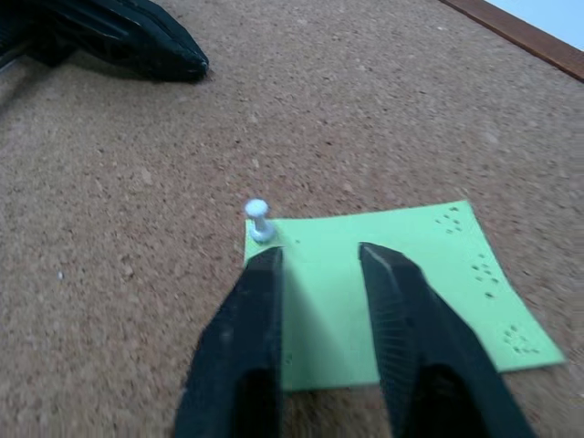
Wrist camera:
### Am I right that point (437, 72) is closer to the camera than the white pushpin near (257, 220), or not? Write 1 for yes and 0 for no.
0

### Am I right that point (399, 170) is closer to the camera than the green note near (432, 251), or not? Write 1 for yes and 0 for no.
0

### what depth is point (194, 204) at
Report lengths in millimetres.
127 millimetres

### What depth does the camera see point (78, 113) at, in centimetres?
15.7 centimetres

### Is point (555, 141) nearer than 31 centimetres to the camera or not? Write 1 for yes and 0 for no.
1

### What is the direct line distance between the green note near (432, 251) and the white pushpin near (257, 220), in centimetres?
5.6 centimetres

